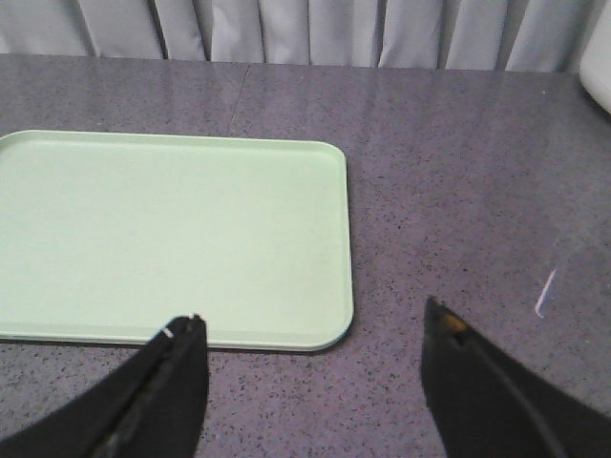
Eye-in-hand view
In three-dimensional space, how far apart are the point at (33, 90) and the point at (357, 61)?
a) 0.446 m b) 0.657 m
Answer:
a
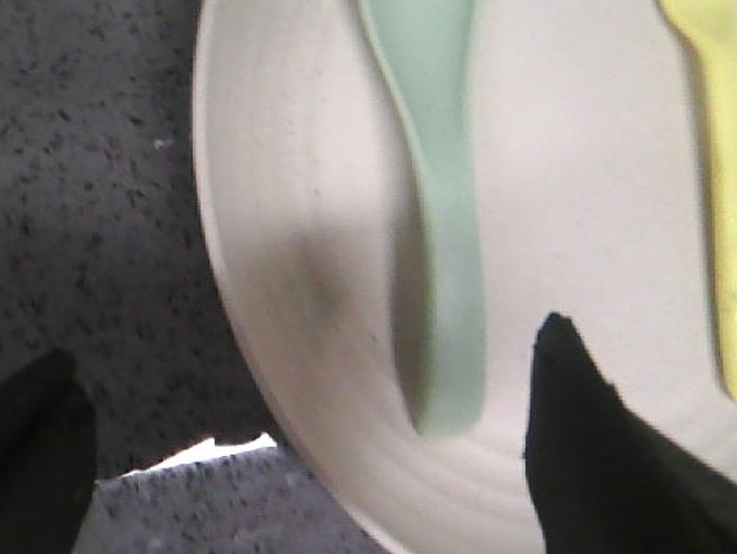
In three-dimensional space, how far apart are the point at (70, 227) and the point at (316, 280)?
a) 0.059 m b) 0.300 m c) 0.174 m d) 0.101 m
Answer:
a
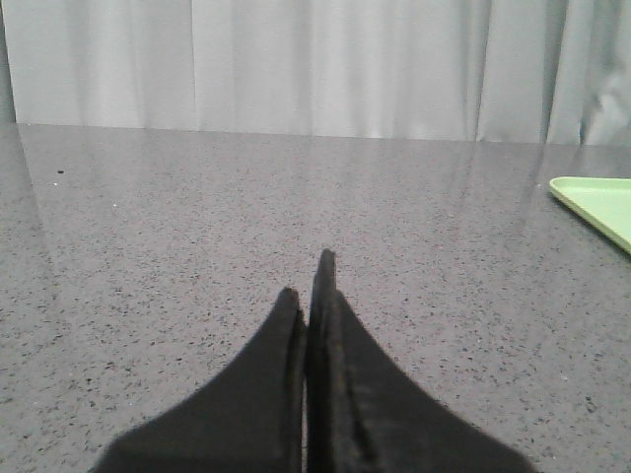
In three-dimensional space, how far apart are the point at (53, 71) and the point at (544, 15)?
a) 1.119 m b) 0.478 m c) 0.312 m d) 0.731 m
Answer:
d
